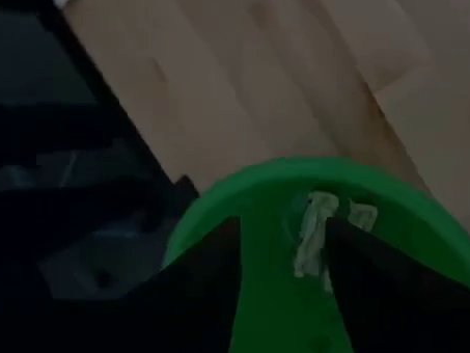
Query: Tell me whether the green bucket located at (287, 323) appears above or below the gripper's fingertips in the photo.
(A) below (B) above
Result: (A) below
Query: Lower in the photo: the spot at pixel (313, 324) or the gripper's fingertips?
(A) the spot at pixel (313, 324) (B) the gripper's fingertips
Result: (A) the spot at pixel (313, 324)
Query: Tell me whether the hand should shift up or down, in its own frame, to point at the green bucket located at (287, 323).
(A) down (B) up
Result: (A) down
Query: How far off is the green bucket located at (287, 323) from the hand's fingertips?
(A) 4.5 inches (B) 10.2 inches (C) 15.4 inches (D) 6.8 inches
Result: (D) 6.8 inches
